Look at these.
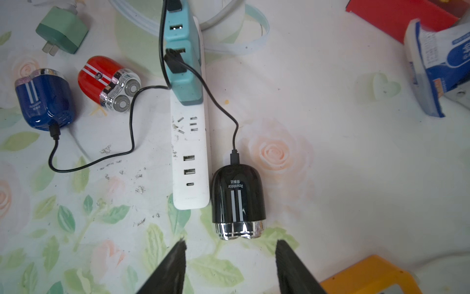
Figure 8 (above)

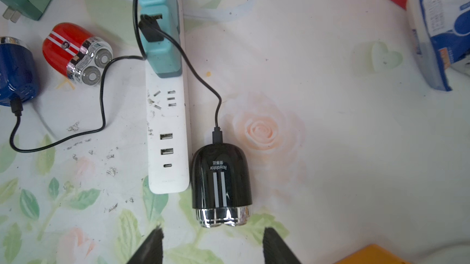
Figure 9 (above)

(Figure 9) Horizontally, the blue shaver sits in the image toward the left.
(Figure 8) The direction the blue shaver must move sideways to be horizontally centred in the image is right.
